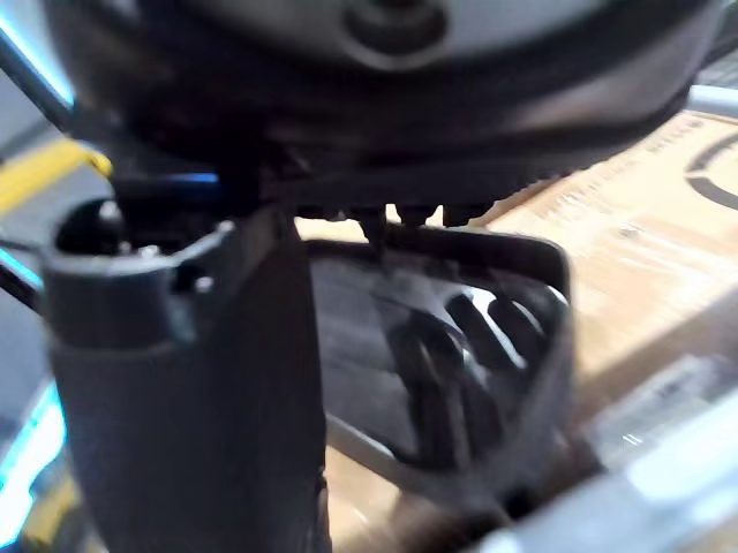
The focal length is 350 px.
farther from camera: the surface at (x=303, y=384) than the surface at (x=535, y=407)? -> Nope
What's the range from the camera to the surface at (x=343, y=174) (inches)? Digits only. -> 2.3
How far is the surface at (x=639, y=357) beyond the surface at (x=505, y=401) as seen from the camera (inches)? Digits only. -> 1.0
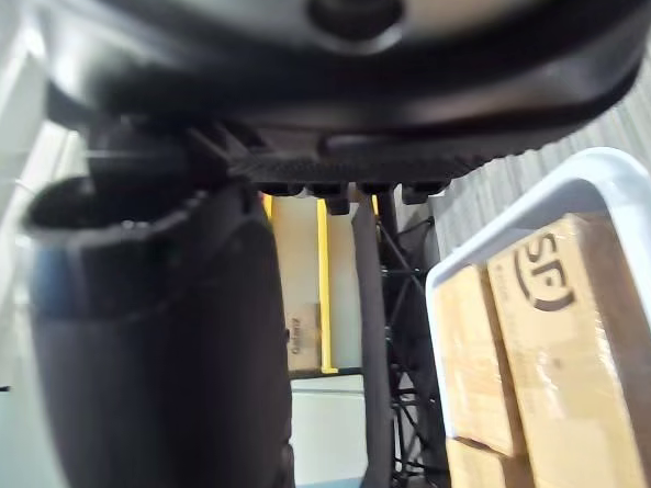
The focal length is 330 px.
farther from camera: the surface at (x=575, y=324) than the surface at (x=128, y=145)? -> Yep
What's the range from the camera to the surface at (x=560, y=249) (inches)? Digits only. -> 10.1
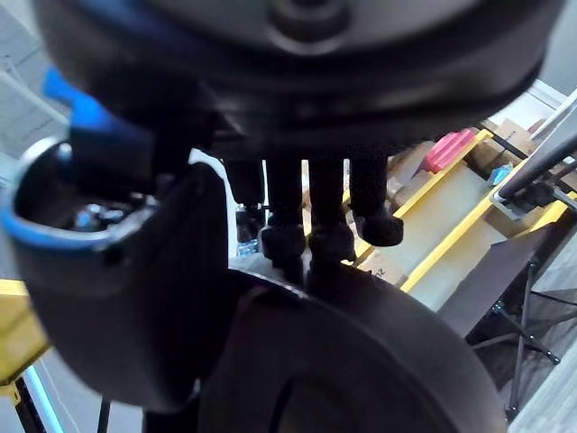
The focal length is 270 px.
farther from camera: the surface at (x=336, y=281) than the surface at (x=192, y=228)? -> Yep
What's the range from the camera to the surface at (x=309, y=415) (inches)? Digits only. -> 5.1
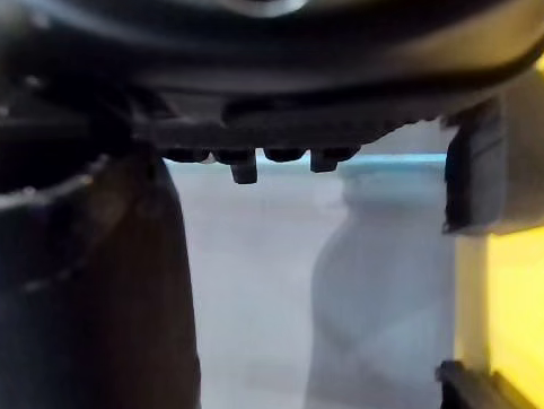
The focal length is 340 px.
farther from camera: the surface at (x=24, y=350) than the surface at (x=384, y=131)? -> Nope
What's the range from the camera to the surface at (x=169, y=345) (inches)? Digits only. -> 2.4
